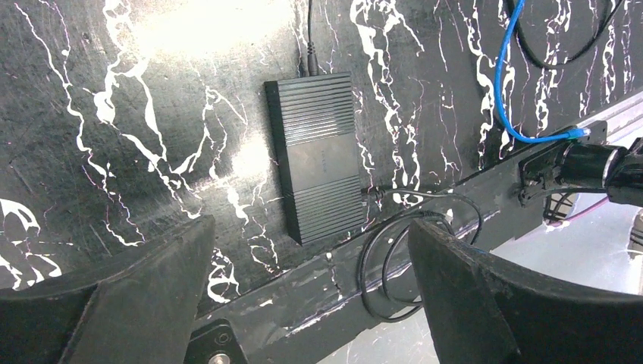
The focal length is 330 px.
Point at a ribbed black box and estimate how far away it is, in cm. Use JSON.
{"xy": [308, 100], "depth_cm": 25.9}
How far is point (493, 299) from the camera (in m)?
0.079
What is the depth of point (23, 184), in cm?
21.1
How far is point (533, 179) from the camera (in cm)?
44.7
